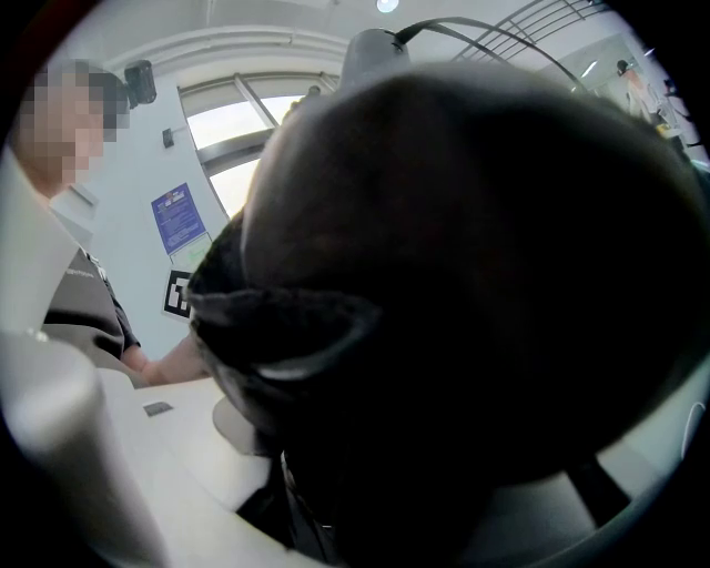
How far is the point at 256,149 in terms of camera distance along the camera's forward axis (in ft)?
4.442

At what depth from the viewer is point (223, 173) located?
4.056 ft

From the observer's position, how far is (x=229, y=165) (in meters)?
1.232

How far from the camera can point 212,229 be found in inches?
35.81

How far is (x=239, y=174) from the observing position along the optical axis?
4.391 ft

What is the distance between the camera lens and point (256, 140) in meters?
1.295
